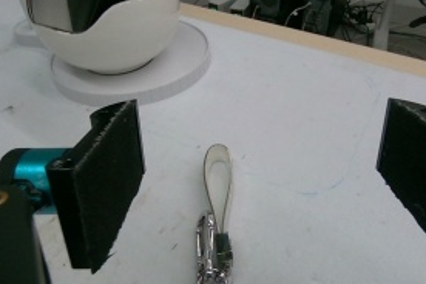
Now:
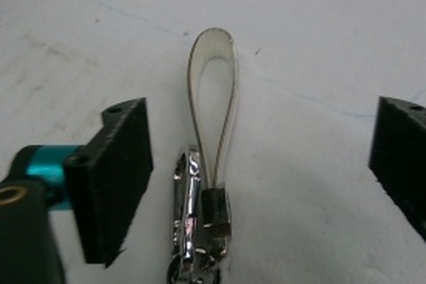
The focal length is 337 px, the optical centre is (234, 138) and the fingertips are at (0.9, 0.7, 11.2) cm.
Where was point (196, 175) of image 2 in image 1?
[212, 227]
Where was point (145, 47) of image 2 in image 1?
[173, 155]
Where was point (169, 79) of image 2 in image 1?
[189, 175]
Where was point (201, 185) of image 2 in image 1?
[214, 232]
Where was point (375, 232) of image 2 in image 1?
[317, 260]
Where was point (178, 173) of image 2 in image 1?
[199, 228]
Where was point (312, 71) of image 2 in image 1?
[277, 168]
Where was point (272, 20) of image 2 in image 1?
[252, 138]
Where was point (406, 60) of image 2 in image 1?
[334, 160]
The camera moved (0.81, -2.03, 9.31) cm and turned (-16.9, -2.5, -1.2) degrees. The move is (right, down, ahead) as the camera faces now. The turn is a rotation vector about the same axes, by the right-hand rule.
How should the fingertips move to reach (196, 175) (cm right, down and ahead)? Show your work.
Match in image 1: (212, 227)
Lens distortion: small
Corrected for the turn = (212, 227) rotated by (16.9, 2.5, 1.2) degrees = (227, 125)
Shift in y = 125 − 175 = -50 px
Pixels from centre = 125 − 138 = -13 px
Depth = (focal length × move down − pixels from centre × move ahead) / shift = (337 × (-2.03) − (-13) × 9.31) / (-50) = (-684.11 − (-121.03)) / (-50) = -563.08 / (-50) = 11.3 cm
Right of the camera = (x − centre x) × depth / focal length = (196 − 234) × 11.3 / 337 = -1.3 cm
Down from the camera = (y − centre y) × depth / focal length = (175 − 138) × 11.3 / 337 = 1.2 cm
From the fingertips = (right, down, depth) − fingertips = (-1.3, 1.2, 11.3) − (0.9, 0.7, 11.2) = (-2.2, 0.5, 0.1) cm
Would closing now pinch that exact spot? maybe
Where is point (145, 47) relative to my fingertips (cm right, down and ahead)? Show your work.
Match in image 1: (173, 155)
Lens distortion: small
Corrected for the turn = (173, 155) rotated by (16.9, 2.5, 1.2) degrees = (187, 53)
Shift in x = 187 − 145 = 42 px
Pixels from centre = 187 − 234 = -47 px
Depth = (focal length × move right − pixels from centre × move ahead) / shift = (337 × 0.81 − (-47) × 9.31) / 42 = (272.97 − (-437.57)) / 42 = 710.54 / 42 = 16.9 cm
Right of the camera = (x − centre x) × depth / focal length = (145 − 234) × 16.9 / 337 = -4.5 cm
Down from the camera = (y − centre y) × depth / focal length = (47 − 138) × 16.9 / 337 = -4.6 cm
From the fingertips = (right, down, depth) − fingertips = (-4.5, -4.6, 16.9) − (0.9, 0.7, 11.2) = (-5.4, -5.3, 5.7) cm
Would closing now pinch that exact spot? no
